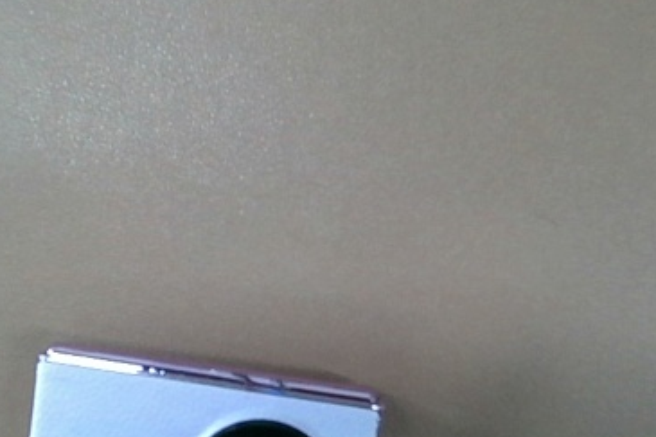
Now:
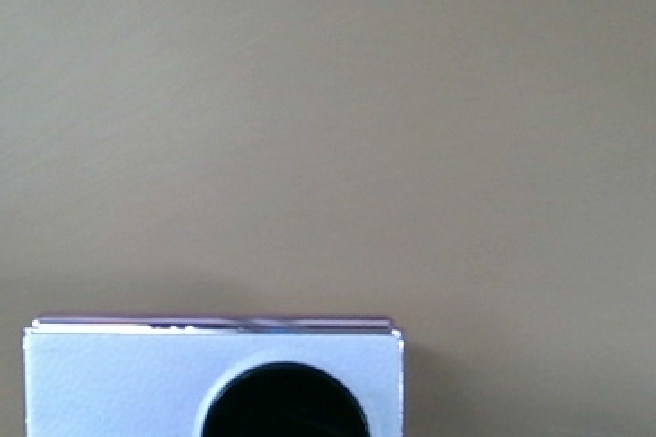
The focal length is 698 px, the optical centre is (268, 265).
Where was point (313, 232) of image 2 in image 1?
[458, 204]
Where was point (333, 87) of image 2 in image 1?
[487, 32]
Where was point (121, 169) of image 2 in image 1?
[232, 124]
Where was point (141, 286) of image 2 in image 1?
[251, 262]
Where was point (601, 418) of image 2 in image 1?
out of view
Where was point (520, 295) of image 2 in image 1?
out of view
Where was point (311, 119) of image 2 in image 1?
[460, 70]
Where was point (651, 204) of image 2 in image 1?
out of view
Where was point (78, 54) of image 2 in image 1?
out of view
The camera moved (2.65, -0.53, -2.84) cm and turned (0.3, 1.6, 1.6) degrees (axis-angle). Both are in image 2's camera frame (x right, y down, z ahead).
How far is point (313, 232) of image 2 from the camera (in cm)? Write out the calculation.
Same point in image 1: (458, 204)
Lens distortion: small
Corrected for the turn = (458, 204) rotated by (-0.3, -1.6, -1.6) degrees = (435, 203)
Shift in x = 435 - 313 = 122 px
Pixels from centre = 435 - 268 = 167 px
Depth = (focal length * move right - pixels from centre * move ahead) / shift = (698 * 2.65 - 167 * (-2.84)) / 122 = (1849.7 - (-474.28)) / 122 = 2323.98 / 122 = 19.0 cm
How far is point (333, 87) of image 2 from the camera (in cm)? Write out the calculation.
Same point in image 1: (487, 32)
Lens distortion: small
Corrected for the turn = (487, 32) rotated by (-0.3, -1.6, -1.6) degrees = (459, 32)
Shift in x = 459 - 333 = 126 px
Pixels from centre = 459 - 268 = 191 px
Depth = (focal length * move right - pixels from centre * move ahead) / shift = (698 * 2.65 - 191 * (-2.84)) / 126 = (1849.7 - (-542.44)) / 126 = 2392.14 / 126 = 19.0 cm
